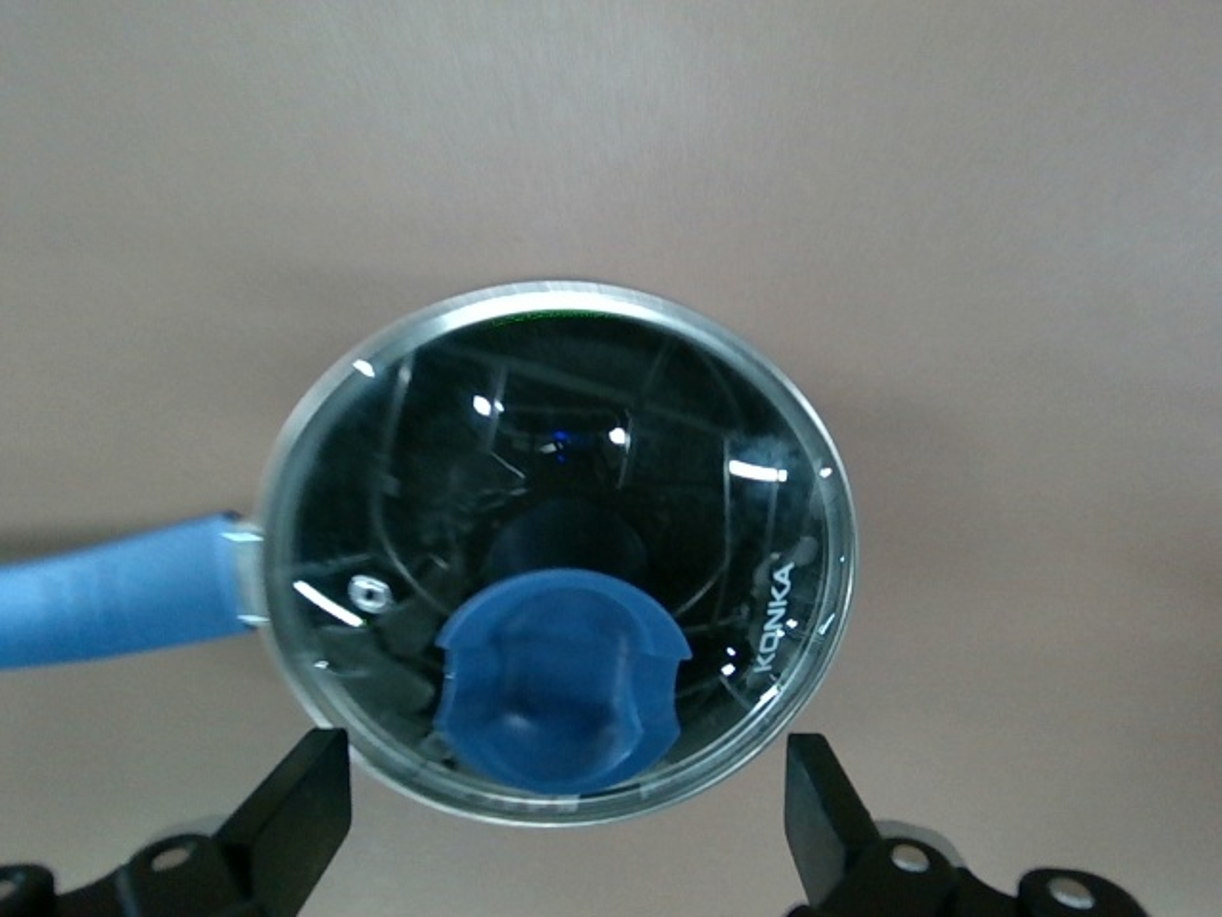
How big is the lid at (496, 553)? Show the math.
True size ≈ 17.3 cm
Opposite edges: (264, 553), (854, 553)
Apparent size = 854 - 264 = 590 px
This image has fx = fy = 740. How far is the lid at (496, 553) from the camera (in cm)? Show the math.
Distance from the camera = focal length × true size / apparent size = 740 × 17.3 / 590 = 21.7 cm
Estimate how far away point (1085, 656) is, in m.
0.341
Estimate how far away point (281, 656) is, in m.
0.213
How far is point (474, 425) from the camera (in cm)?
20.7
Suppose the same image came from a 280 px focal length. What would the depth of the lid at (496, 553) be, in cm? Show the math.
Distance from the camera = focal length × true size / apparent size = 280 × 17.3 / 590 = 8.2 cm
